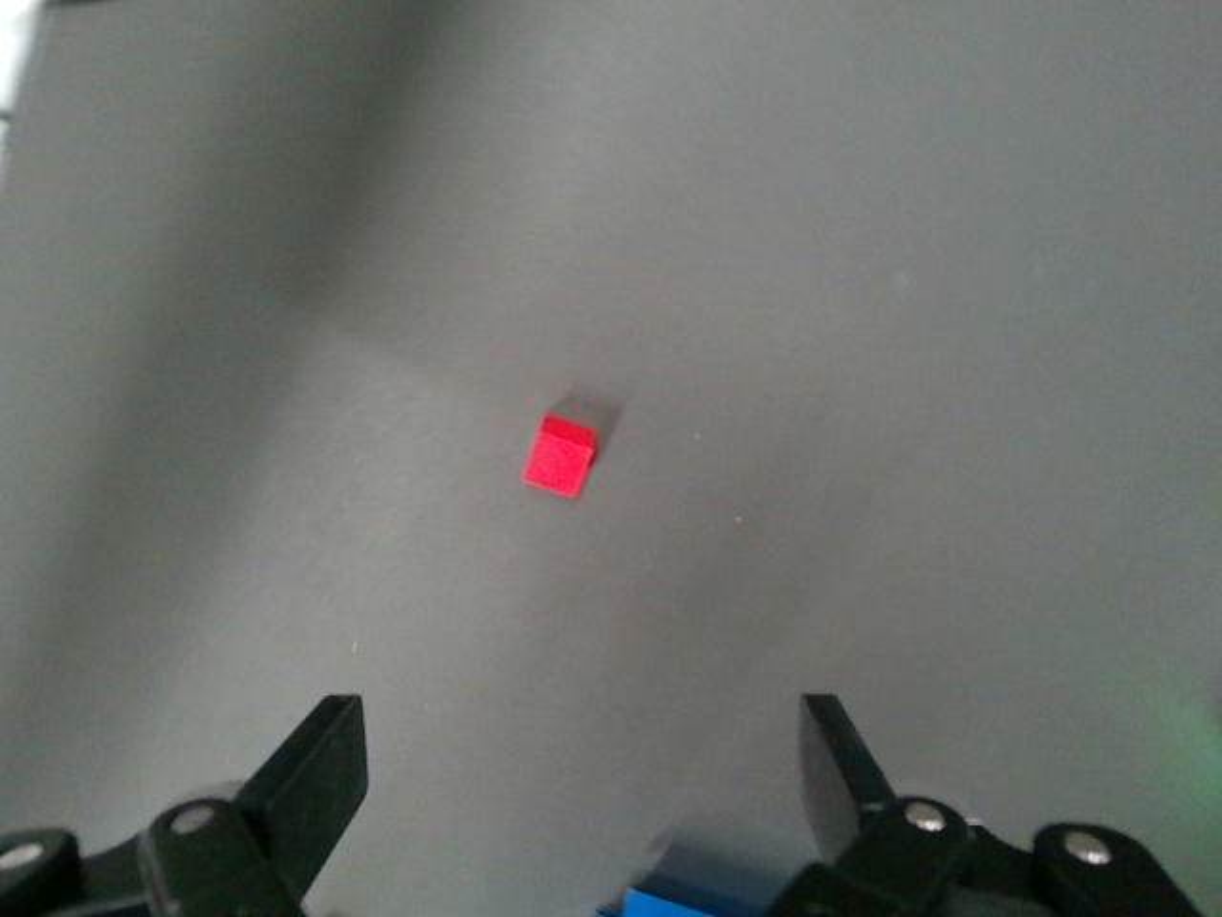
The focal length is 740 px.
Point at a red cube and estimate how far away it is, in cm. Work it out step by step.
Location: (562, 453)
Opposite edges: (548, 489), (574, 423)
Size in the image = √((574 − 548)² + (489 − 423)²) = 71 px
Actual size ≈ 4.5 cm
Distance = focal length × actual size ÷ size in the image = 740 × 4.5 ÷ 71 = 46.9 cm
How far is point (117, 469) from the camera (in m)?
0.48
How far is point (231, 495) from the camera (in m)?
0.49
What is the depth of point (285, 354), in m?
0.46
